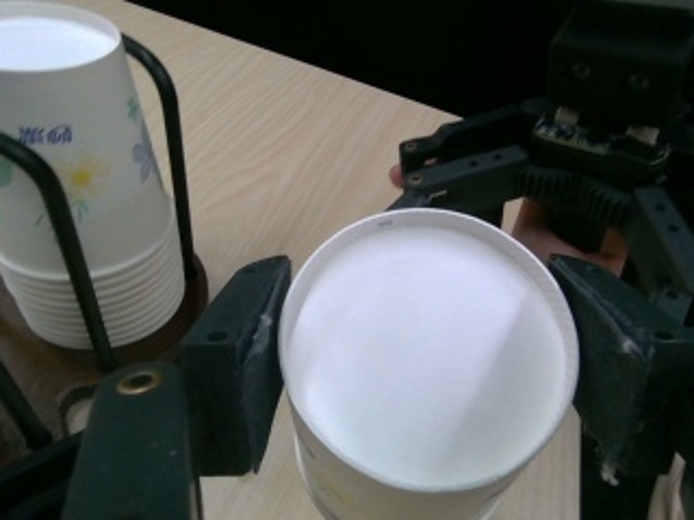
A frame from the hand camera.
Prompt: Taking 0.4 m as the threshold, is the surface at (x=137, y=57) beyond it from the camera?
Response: No.

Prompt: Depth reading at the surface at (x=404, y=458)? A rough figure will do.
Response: 0.07 m.

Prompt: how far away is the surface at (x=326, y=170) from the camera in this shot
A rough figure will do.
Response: 0.38 m.

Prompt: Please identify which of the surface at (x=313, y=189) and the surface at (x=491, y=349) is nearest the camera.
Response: The surface at (x=491, y=349).

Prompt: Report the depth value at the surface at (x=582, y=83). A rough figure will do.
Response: 0.16 m.

